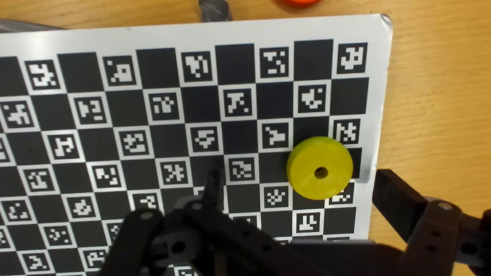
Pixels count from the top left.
Query: I'm about to grab the round yellow block. How wide is it in mm? Format: JSON
Result: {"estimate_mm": 37}
Query: What distance is the round yellow block from the camera at in mm? Format: JSON
Result: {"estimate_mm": 153}
Query: Give the 3D distance separating the round yellow block at [312, 155] and the checkered board at [115, 36]. Report lengths in mm. Format: JSON
Result: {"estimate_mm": 118}
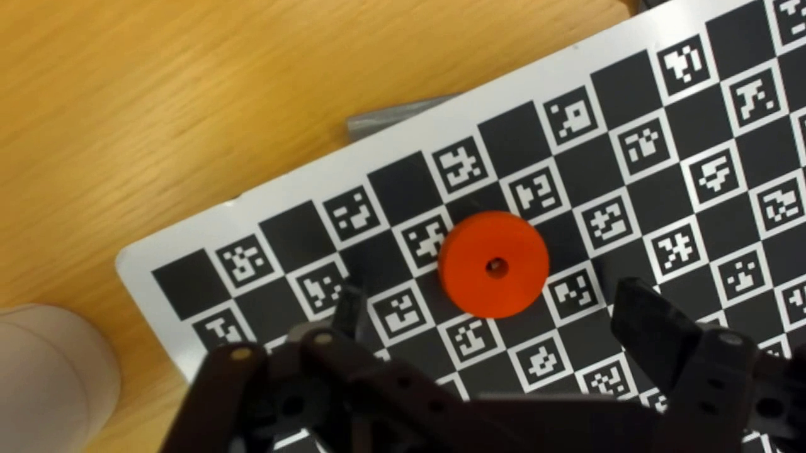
Query: I'm about to grab the round orange block. How wide is it in mm? Format: JSON
Result: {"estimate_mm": 37}
Query: What distance is the round orange block from the camera at in mm? Format: JSON
Result: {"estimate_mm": 161}
Query: Give the 3D distance separating the checkered board at [598, 170] and the round orange block at [494, 264]. Report lengths in mm. Format: JSON
Result: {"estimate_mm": 48}
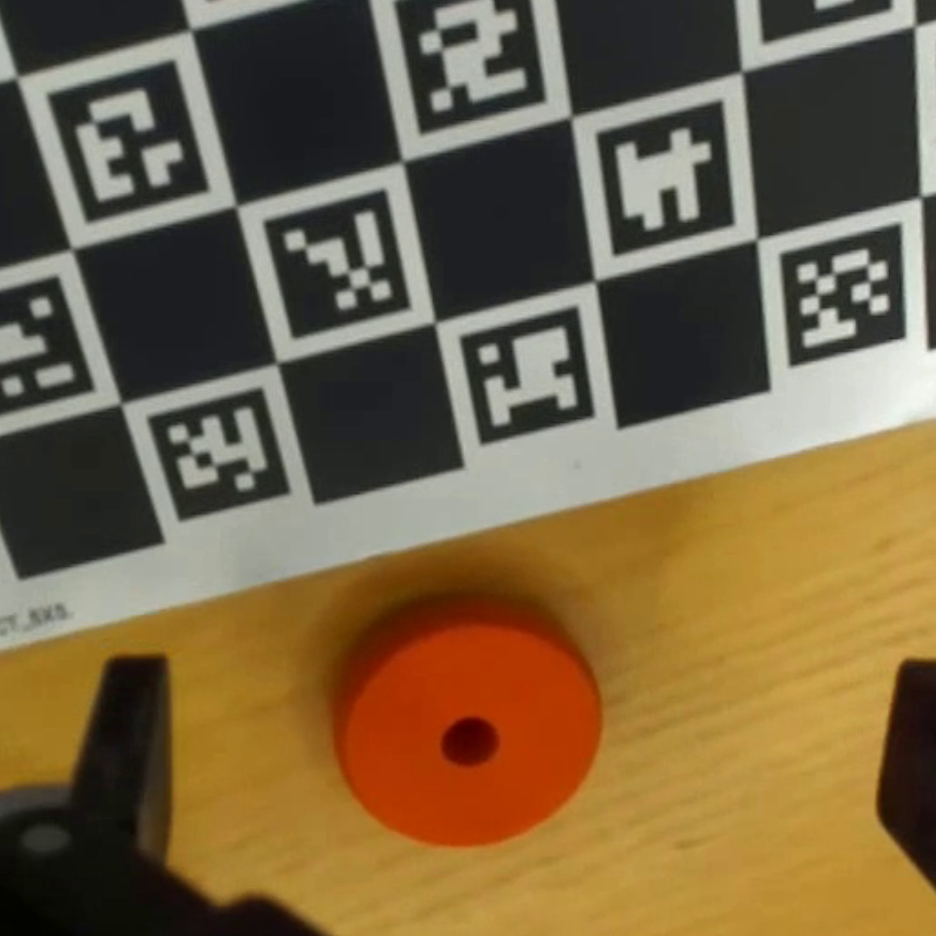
Query: I'm about to grab the orange block. How wide is it in mm? Format: JSON
Result: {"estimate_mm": 37}
Query: What distance is the orange block from the camera at in mm? Format: JSON
Result: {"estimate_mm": 182}
Query: Give the 3D distance separating the checkered board at [176, 303] and the orange block at [469, 685]. Report lengths in mm. Format: JSON
Result: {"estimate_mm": 65}
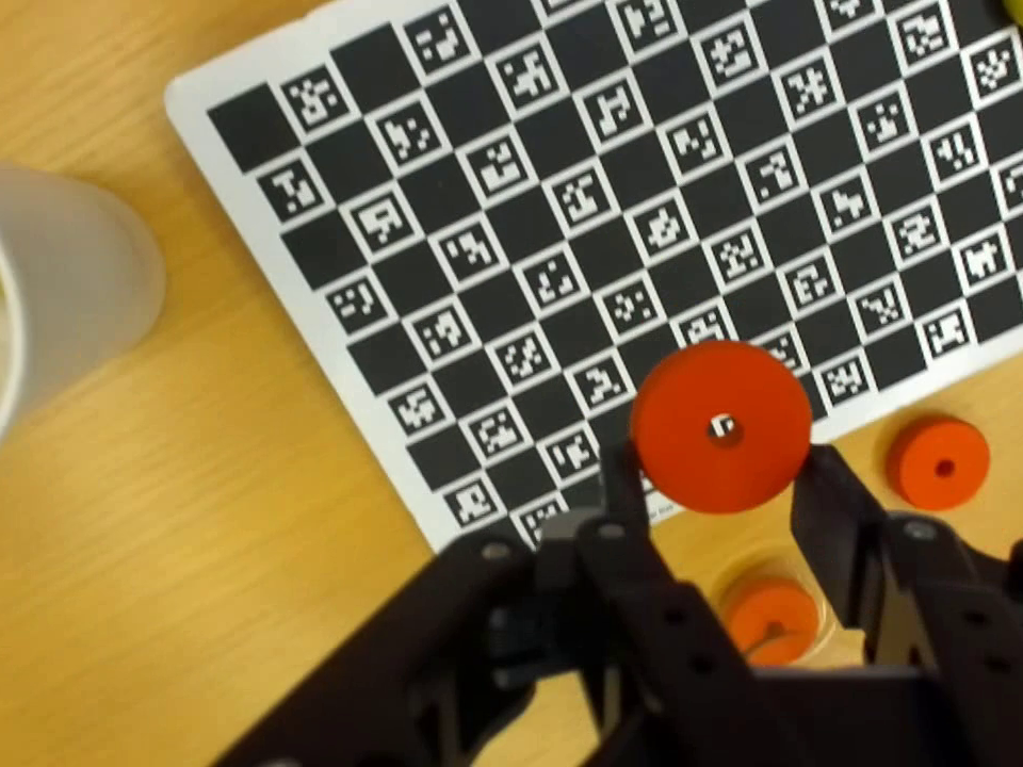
Query: What distance is the round orange block from the camera at in mm? Format: JSON
Result: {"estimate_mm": 156}
